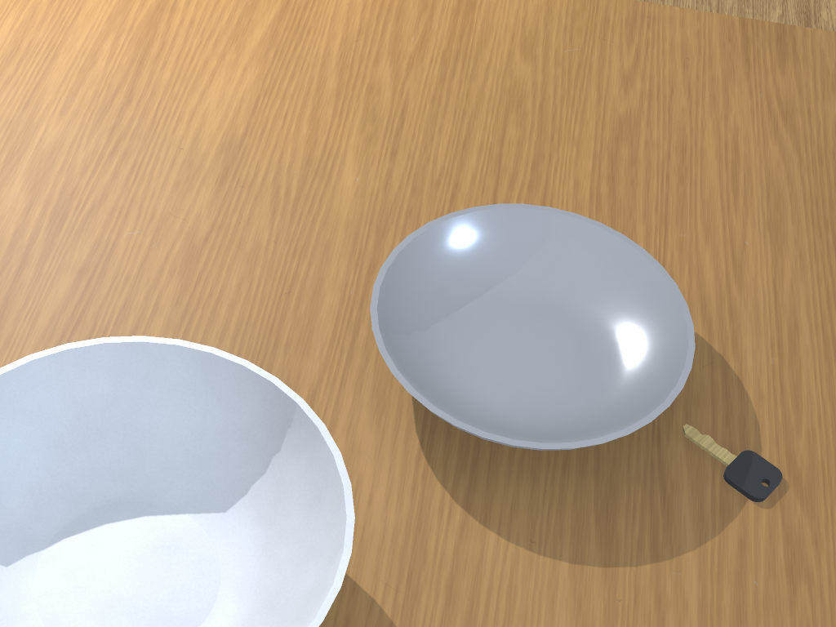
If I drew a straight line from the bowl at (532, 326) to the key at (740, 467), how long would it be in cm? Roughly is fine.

11 cm

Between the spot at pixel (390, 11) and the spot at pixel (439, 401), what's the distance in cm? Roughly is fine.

29 cm

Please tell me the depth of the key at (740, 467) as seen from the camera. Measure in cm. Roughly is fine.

58 cm

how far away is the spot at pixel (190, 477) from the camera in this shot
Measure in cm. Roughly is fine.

55 cm

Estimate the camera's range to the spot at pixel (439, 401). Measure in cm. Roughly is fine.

58 cm

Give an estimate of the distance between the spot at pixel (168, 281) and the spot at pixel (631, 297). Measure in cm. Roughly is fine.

21 cm

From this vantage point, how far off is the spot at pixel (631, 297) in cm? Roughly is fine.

62 cm

